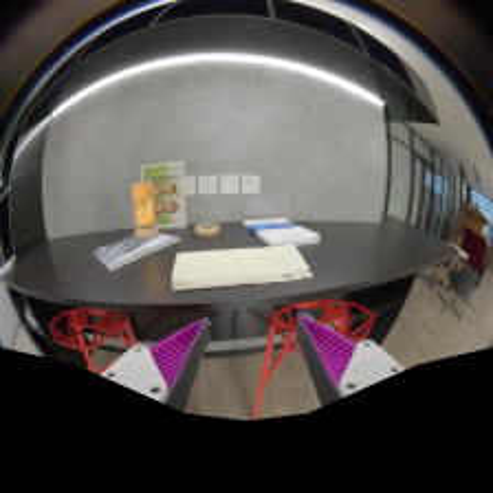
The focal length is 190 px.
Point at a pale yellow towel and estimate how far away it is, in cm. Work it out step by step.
Location: (207, 269)
Endpoints: (173, 272), (302, 260)
Apparent size = sqrt((302 - 173)^2 + (272 - 260)^2) = 130 px
Actual size: about 34.6 cm
Depth = focal length * actual size / apparent size = 190 * 34.6 / 130 = 50.6 cm
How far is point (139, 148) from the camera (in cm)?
73.3
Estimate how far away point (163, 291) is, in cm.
41.1
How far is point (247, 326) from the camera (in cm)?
130.1
